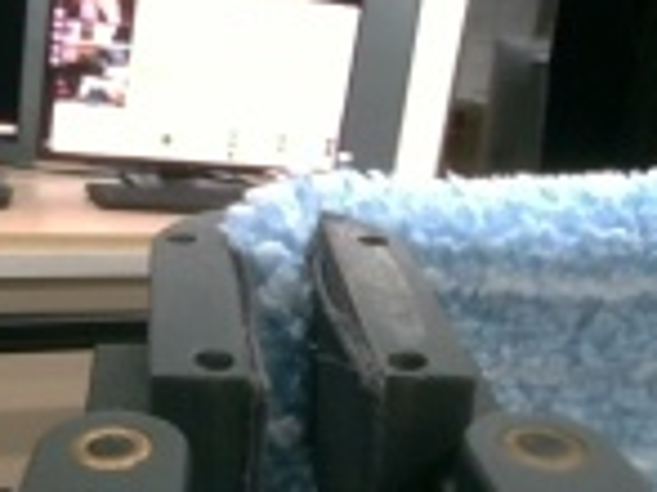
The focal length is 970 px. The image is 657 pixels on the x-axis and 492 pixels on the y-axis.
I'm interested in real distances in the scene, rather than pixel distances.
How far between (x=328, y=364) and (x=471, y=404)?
0.02 m

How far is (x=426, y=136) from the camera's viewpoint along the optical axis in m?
5.53

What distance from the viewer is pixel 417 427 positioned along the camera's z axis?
8.0 centimetres

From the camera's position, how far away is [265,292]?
0.10 m

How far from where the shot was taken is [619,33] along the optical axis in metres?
1.50

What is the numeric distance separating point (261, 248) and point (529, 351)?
4.1cm

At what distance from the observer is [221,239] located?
0.358 feet

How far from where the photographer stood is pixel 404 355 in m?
0.08

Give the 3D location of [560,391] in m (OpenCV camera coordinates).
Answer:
(0.030, 0.019, 0.134)

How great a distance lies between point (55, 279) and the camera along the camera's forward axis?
1.37 metres

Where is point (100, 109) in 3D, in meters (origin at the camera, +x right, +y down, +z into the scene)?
(-0.426, -0.254, 1.763)

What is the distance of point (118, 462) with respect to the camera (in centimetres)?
7.0

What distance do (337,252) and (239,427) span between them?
2.4 centimetres

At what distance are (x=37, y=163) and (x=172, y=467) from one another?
5.931 ft

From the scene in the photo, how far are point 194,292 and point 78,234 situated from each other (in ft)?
4.56

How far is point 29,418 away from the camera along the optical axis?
1471mm

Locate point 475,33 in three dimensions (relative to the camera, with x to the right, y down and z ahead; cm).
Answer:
(78.5, -117.5, 555.7)
